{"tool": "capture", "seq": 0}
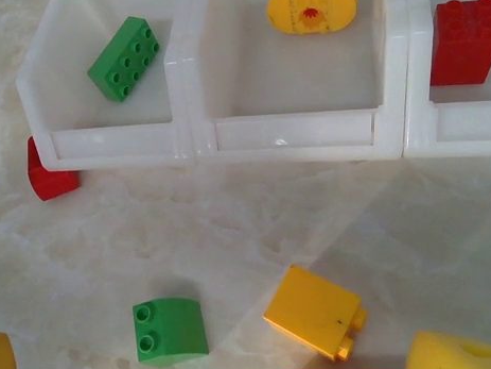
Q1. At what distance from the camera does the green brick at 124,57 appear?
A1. 32.6 cm, roughly.

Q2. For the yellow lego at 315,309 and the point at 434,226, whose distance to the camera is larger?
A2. The point at 434,226 is the farther one.

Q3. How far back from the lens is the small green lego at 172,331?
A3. 22.2 cm.

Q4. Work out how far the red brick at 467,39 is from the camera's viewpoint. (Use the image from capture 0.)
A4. Around 24.7 cm.

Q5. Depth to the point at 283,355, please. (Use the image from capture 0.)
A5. It's 22.9 cm away.

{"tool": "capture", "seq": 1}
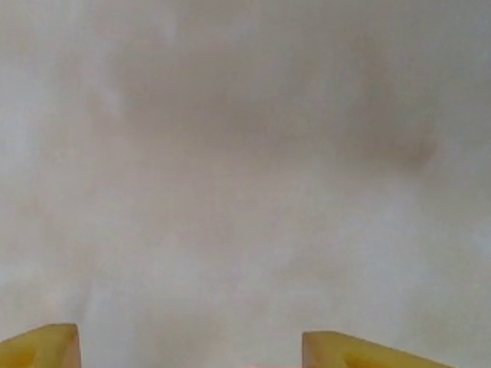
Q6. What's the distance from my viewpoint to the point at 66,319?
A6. Somewhere near 18.4 cm.

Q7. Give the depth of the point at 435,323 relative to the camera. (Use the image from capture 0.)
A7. The point at 435,323 sits about 22.1 cm away.

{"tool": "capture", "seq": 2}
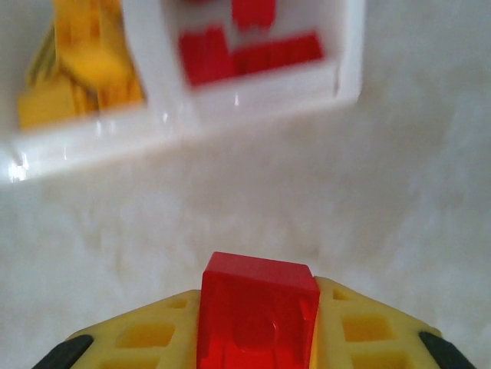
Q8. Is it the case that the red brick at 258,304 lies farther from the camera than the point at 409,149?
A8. No

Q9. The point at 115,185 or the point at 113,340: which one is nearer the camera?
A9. The point at 113,340 is the nearer one.

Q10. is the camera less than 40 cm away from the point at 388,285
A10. Yes

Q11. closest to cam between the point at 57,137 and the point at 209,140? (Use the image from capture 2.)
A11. The point at 57,137, by the look of it.

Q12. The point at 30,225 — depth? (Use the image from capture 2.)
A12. That's 22.1 cm.

